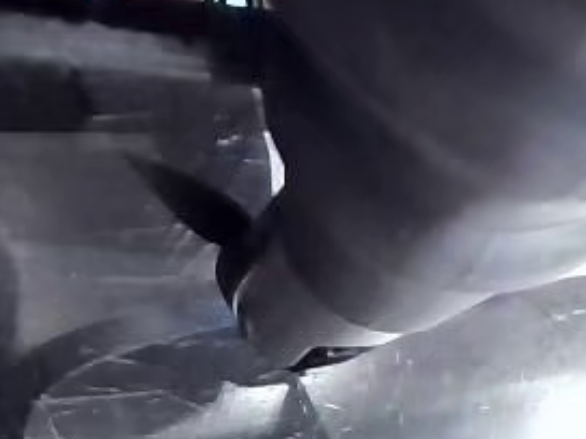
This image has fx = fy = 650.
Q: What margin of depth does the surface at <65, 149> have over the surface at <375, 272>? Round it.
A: Approximately 2 cm.
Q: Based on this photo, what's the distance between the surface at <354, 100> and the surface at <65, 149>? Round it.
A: Approximately 5 cm.
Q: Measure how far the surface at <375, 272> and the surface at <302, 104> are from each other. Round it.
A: Approximately 2 cm.
